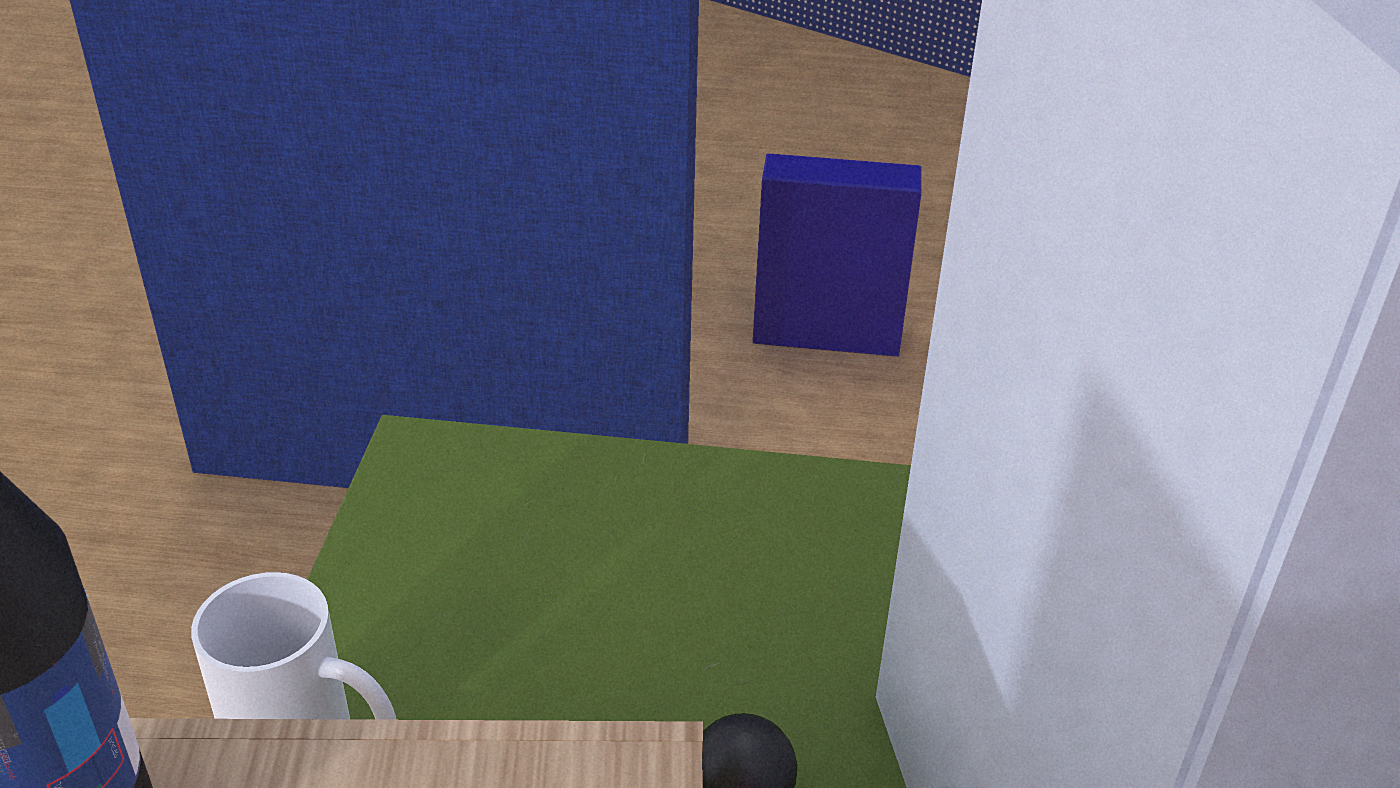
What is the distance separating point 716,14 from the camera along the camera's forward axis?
375.4cm

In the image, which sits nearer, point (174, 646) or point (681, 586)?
point (681, 586)

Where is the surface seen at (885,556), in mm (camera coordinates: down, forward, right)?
(103, 924, 118)

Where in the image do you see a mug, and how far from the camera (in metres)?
(269,635), 0.771 metres

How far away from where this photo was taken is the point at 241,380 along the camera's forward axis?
2202 millimetres

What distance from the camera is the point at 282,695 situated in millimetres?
712

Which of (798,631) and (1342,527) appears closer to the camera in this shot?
(1342,527)

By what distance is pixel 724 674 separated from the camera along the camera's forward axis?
84.6 cm

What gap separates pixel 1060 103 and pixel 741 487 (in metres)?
0.502

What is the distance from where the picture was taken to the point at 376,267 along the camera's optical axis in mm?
2040

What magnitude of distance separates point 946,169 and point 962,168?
102.91 inches

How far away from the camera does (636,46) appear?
1784mm

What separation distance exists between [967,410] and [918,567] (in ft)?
0.406

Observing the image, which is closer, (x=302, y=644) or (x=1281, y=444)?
(x=1281, y=444)

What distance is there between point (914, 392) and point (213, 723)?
2.074 metres

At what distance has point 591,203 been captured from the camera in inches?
76.08

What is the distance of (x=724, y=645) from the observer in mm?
863

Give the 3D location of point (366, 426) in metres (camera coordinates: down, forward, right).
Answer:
(0.050, 2.230, -0.511)
